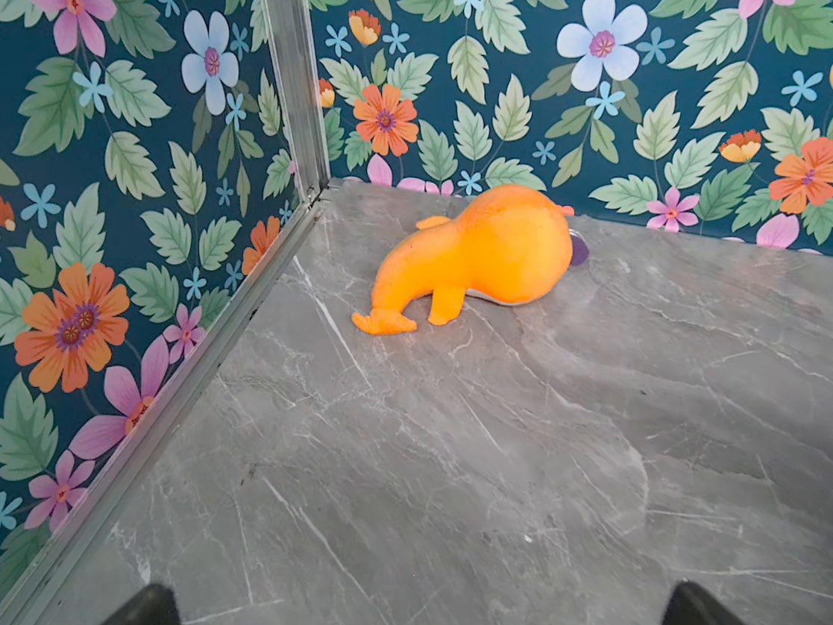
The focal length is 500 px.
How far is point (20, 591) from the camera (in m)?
0.376
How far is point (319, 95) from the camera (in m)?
0.650
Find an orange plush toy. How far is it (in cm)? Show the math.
Location: (496, 254)
Endpoints: (376, 281), (569, 229)
Apparent span = sqrt((569 - 376)^2 + (281 - 229)^2) = 200 px
True span ≈ 18.9 cm
Depth = focal length * true span / apparent span = 500 * 18.9 / 200 = 47.2 cm
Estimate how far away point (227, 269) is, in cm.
58.5
